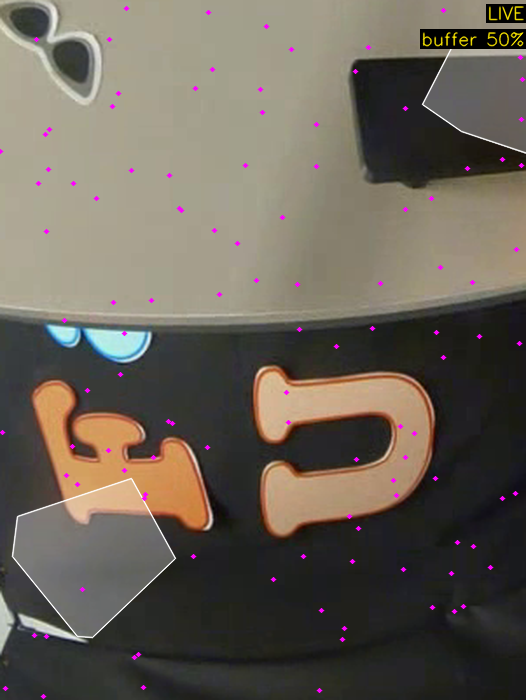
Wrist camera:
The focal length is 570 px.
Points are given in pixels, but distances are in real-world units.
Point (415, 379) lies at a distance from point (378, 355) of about 83mm.
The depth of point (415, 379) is 871mm.
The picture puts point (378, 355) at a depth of 855mm.
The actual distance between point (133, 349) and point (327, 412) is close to 347mm.
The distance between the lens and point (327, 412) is 888mm.
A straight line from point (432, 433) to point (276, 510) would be 315mm long.
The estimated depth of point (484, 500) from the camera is 965mm.
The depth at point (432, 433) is 908mm.
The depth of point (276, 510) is 957mm.
